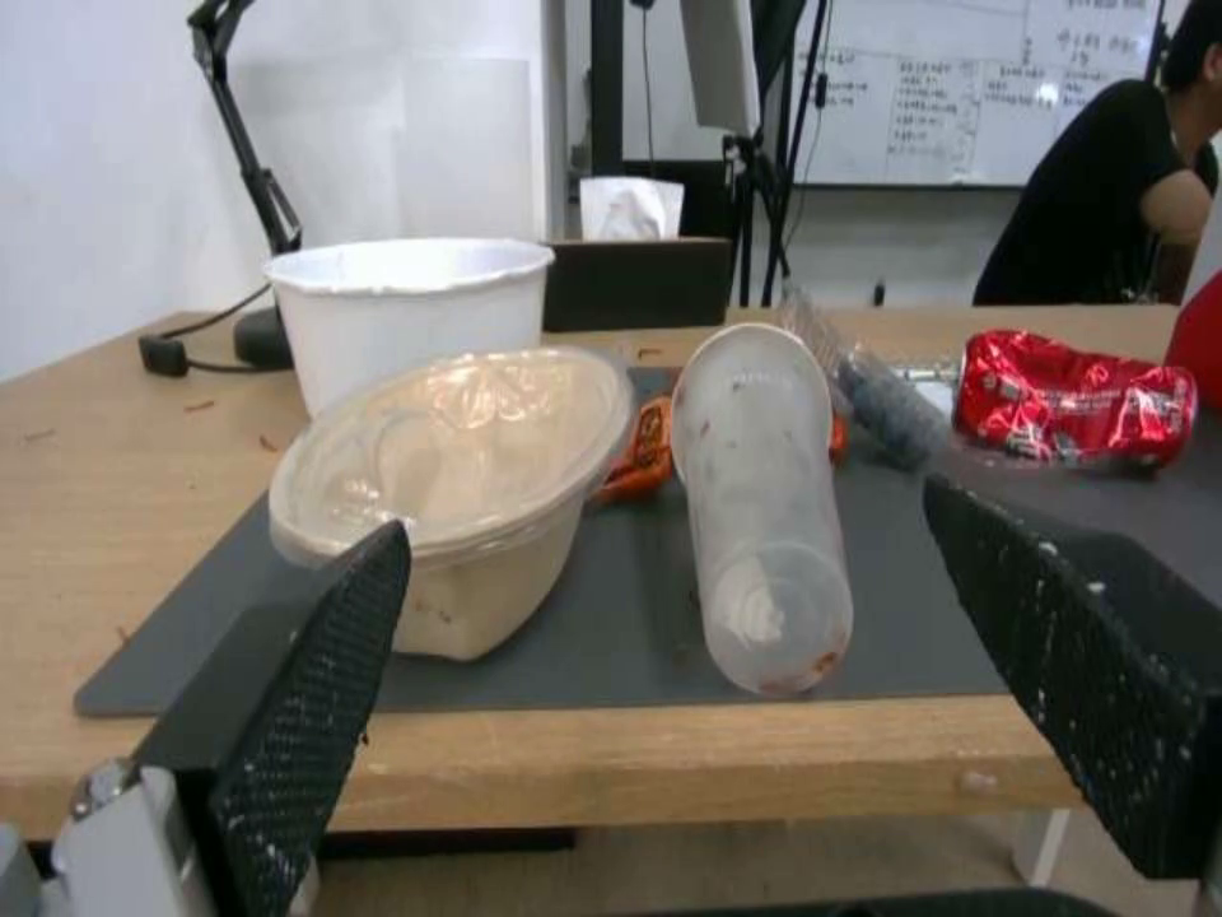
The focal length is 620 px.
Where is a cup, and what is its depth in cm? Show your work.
Location: (761, 511)
Edge pixels: (688, 518), (835, 502)
Size in pixels = sqrt((835 - 688)^2 + (518 - 502)^2) = 148 px
Physical size ≈ 6.1 cm
Distance = focal length * physical size / size in pixels = 620 * 6.1 / 148 = 25.6 cm
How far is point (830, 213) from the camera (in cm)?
272.8
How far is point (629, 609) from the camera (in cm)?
29.1
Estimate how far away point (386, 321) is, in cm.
40.9
